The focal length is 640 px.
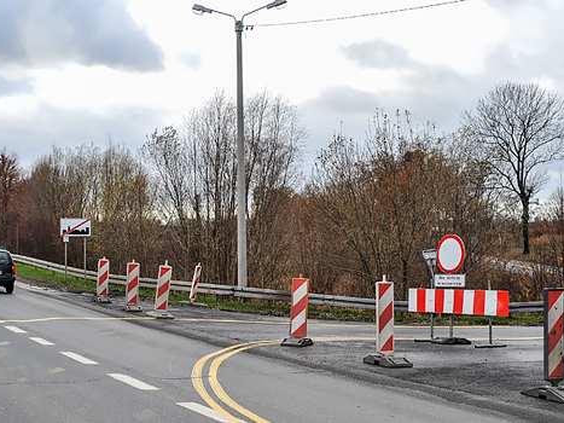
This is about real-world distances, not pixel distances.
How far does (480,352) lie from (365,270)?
36.5ft

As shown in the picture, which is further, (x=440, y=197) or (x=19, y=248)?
(x=19, y=248)

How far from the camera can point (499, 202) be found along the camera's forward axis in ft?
83.4

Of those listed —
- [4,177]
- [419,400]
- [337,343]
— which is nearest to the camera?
[419,400]

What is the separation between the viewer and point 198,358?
32.3 feet

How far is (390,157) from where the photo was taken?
21922 mm

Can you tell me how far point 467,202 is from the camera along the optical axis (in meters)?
24.0

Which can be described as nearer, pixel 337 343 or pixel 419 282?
pixel 337 343

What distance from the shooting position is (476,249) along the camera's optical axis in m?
24.0

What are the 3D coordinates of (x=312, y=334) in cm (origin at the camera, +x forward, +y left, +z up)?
(1372, -63, -261)

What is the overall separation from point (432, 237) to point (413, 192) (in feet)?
7.18

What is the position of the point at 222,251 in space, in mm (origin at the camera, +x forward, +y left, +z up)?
(26650, 2487, -1696)

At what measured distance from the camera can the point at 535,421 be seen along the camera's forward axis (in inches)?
259

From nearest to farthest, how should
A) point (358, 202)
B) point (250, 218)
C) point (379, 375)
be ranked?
point (379, 375), point (358, 202), point (250, 218)

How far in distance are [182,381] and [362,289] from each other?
16413 mm

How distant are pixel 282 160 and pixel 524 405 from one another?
65.3ft

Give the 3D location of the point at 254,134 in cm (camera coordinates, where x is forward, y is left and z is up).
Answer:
(2626, 115, 315)

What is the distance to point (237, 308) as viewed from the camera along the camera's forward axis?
19.6 m

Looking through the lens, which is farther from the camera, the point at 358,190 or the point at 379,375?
the point at 358,190

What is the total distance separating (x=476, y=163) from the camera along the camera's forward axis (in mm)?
26922

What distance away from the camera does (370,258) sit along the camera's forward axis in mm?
22429

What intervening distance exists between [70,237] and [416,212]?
976 inches

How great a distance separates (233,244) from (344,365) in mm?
16899
